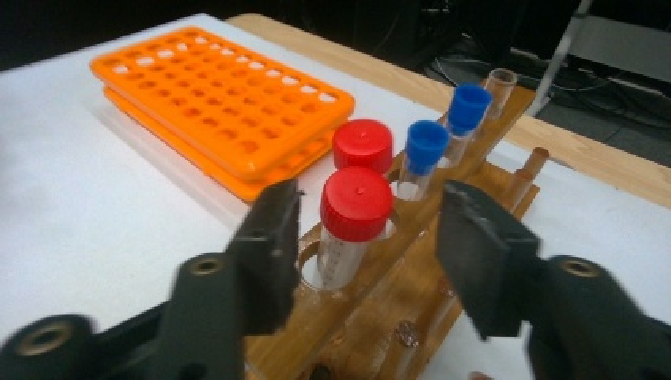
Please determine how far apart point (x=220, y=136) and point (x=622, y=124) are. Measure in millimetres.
~1798 millimetres
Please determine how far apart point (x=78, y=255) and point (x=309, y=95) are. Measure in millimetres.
~207 millimetres
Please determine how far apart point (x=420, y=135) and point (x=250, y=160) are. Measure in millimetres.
~132 millimetres
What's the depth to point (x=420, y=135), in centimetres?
~13.7 centimetres
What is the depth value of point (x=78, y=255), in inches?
~9.2 inches
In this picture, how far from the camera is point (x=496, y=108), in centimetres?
~20.3 centimetres
